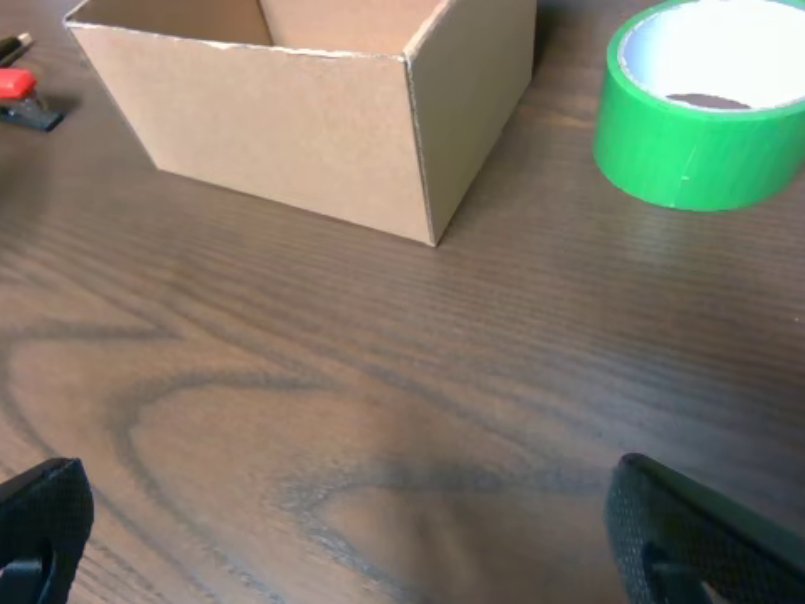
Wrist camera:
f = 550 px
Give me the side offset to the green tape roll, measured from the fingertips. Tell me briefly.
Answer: Close to 184 millimeters right.
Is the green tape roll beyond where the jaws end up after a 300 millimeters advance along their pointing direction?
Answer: Nope.
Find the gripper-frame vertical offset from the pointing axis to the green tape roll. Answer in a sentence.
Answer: Go 64 millimeters up.
